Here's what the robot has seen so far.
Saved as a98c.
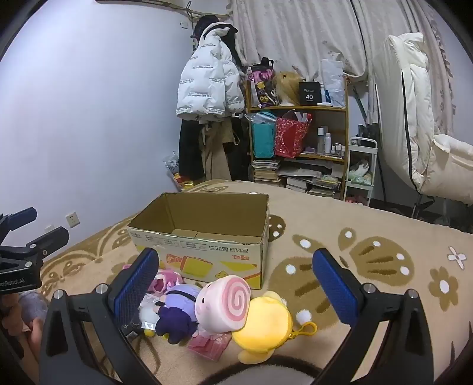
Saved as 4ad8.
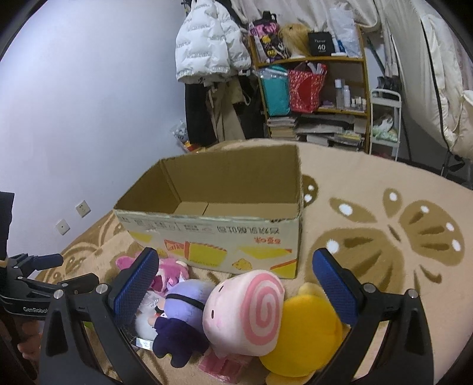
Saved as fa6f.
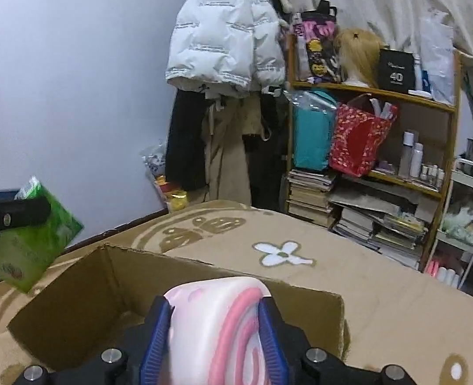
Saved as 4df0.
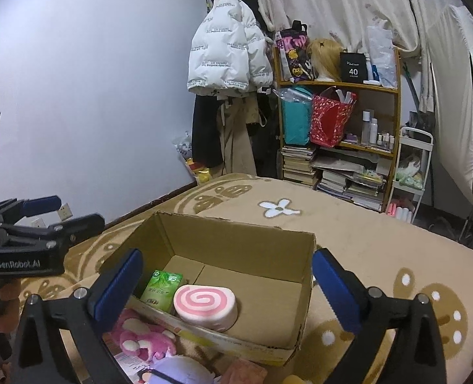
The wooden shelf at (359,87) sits 74.8 centimeters from the camera.
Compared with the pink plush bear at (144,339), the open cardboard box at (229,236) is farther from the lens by 9.9 centimeters.
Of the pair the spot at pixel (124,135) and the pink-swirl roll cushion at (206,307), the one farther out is the spot at pixel (124,135).
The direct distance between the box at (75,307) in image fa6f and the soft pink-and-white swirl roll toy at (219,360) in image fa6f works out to 22.2 centimeters.
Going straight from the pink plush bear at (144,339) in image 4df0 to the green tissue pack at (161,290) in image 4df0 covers 8.6 centimeters.
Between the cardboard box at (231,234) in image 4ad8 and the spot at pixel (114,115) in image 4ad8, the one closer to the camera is the cardboard box at (231,234) in image 4ad8.
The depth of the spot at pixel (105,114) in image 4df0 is 91.1 centimeters.
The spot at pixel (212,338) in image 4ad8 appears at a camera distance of 11.8 centimeters.
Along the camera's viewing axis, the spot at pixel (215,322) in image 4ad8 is 11.9 centimeters out.
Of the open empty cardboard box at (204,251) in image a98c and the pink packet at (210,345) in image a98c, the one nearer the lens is the pink packet.
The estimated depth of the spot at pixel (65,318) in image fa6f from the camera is 20.6 centimeters.
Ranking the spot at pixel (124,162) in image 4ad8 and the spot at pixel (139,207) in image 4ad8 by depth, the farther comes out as the spot at pixel (124,162) in image 4ad8.
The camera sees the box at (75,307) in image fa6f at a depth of 22.0 centimeters.
